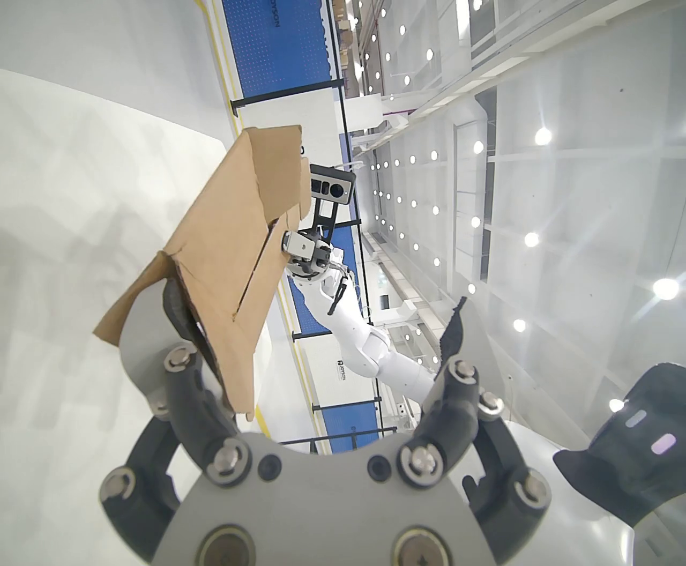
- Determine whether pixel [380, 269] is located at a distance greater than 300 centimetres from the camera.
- yes
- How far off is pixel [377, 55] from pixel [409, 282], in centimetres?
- approximately 499.5 centimetres
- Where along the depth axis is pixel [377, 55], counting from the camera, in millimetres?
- approximately 5175 millimetres
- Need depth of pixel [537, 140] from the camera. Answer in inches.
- approximately 106.9 inches
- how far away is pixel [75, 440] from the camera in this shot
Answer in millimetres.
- approximately 184 millimetres
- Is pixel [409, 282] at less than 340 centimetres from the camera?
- no
